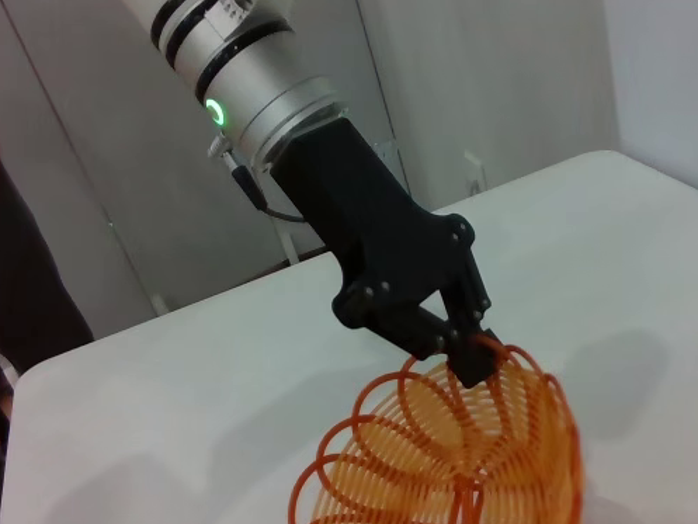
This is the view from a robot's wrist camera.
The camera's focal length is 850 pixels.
How far back from the lens is the basket at (444,516)? Use millimetres. Roughly is fine.

~432 millimetres

How far back from the lens is the spot at pixel (479,253)? Use millimetres. Roughly is fine.

~750 millimetres

How far back from the lens is the spot at pixel (441,474)? Use millimetres. Roughly is fine.

~444 millimetres

How far back from the lens is the spot at pixel (431,55)? Use millimetres. Roughly is fine.

~1723 millimetres

How far back from the lens is the spot at pixel (576,66)? Use millimetres. Roughly is fine.

~1207 millimetres

How far back from the lens is the spot at pixel (99,253)? Use millimetres. Roughly is fine.

~2063 millimetres

